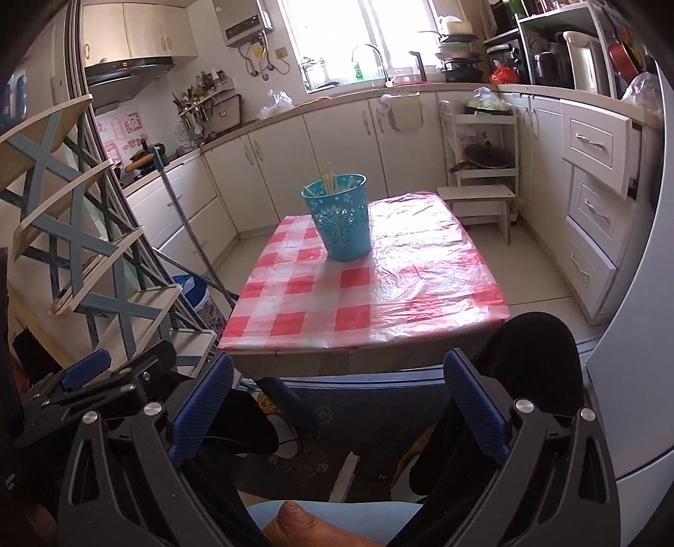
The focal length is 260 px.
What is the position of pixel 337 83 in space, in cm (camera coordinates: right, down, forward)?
(-1.1, -148.8, 152.8)

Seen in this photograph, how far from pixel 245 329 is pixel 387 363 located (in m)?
0.26

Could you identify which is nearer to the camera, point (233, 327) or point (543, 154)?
point (233, 327)

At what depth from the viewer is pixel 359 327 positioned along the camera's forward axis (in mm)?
402

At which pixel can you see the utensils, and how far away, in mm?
[333,183], 550 mm

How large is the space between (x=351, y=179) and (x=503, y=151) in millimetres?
1103

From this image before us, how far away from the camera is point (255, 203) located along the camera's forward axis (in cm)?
165.2

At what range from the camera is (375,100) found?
1.13m

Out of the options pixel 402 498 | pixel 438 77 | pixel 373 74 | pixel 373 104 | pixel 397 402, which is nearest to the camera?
pixel 402 498

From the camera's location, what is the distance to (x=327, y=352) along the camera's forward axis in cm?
38.7

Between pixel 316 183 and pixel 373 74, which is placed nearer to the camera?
pixel 316 183

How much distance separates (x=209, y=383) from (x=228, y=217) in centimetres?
188.7

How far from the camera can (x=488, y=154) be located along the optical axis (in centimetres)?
107.8

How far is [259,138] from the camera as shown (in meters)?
1.35

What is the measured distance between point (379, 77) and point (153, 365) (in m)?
2.05

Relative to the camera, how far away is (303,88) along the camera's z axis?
1.54 metres

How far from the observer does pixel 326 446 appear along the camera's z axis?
63.6 cm

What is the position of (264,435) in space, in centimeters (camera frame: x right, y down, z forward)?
(-17.6, 36.8, 52.1)
